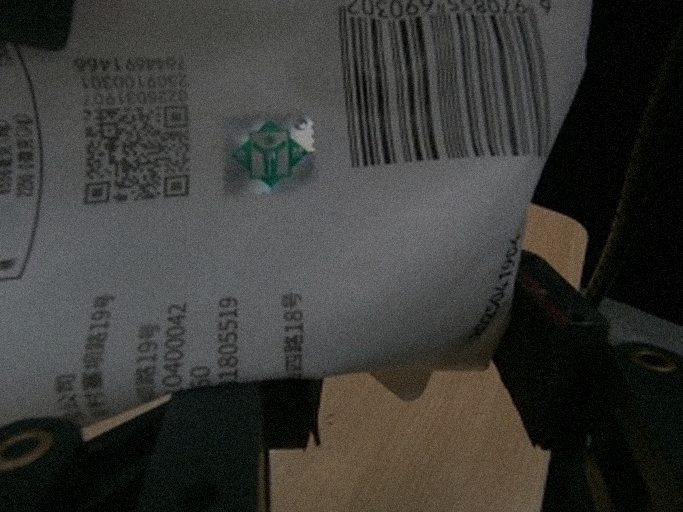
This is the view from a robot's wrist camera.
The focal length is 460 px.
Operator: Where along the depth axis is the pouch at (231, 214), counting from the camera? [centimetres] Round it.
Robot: around 7 cm
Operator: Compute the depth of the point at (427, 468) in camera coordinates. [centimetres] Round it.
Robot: around 19 cm
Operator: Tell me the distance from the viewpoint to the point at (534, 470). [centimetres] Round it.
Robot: around 20 cm
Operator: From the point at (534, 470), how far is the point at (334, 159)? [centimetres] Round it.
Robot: around 19 cm
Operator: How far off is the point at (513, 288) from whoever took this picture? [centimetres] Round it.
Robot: around 7 cm
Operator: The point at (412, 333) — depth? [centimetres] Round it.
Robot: around 7 cm
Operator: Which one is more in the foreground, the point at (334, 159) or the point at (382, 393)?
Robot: the point at (334, 159)
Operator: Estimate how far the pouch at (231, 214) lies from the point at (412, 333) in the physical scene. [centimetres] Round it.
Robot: around 3 cm
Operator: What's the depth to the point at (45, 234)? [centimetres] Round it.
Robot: around 6 cm
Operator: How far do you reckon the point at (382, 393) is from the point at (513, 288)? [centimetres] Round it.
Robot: around 16 cm
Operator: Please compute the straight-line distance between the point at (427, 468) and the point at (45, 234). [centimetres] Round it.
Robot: around 17 cm
